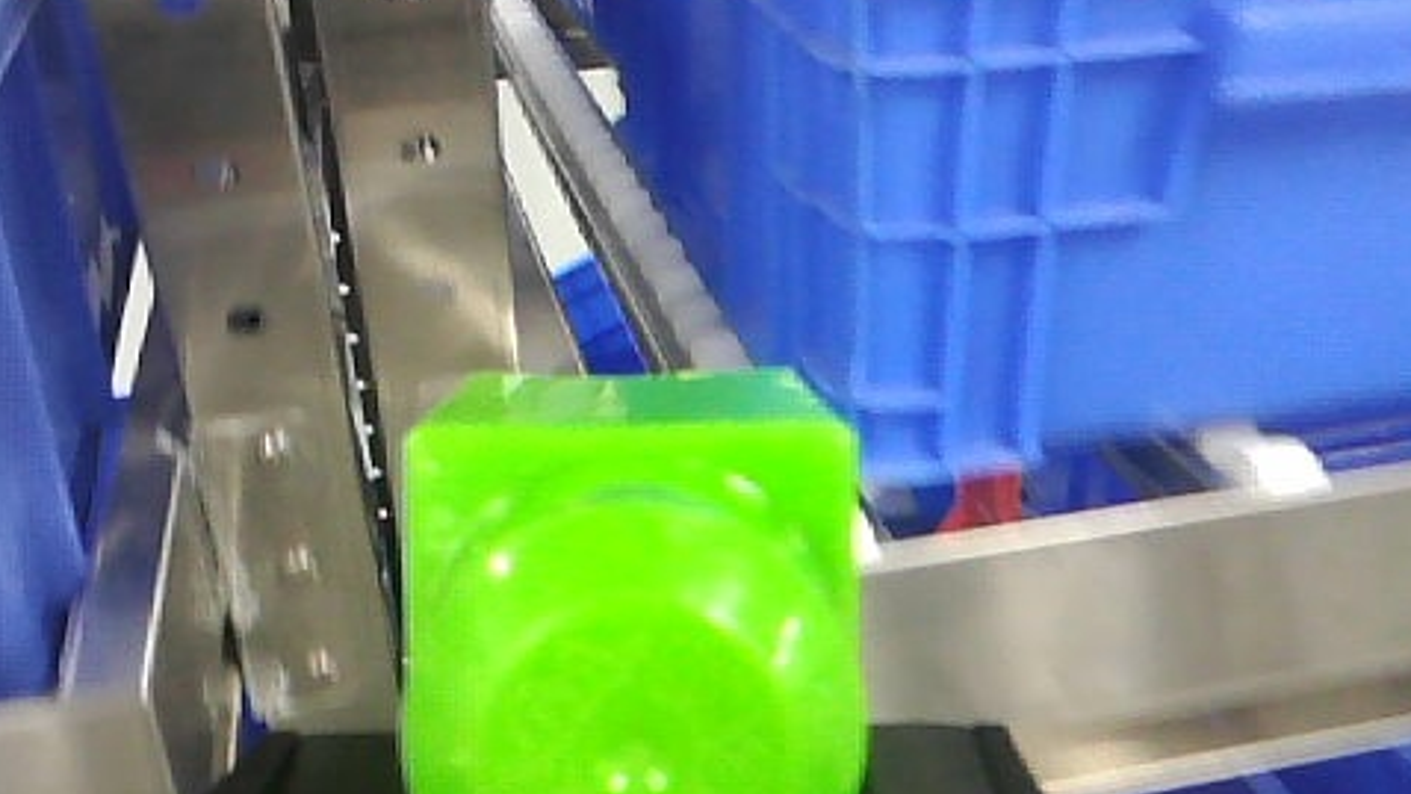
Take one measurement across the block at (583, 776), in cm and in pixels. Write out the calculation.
Actual span ≈ 3.0 cm
Endpoints: (405, 776), (863, 776)
Span in the image = 863 - 405 = 458 px
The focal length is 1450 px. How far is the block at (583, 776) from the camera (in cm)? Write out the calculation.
Depth = focal length · actual span / span in the image = 1450 · 3.0 / 458 = 9.5 cm
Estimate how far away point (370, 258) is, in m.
0.46
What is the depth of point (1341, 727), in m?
0.49
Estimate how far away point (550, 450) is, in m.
0.10
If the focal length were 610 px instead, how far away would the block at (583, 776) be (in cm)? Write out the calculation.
Depth = focal length · actual span / span in the image = 610 · 3.0 / 458 = 4.0 cm
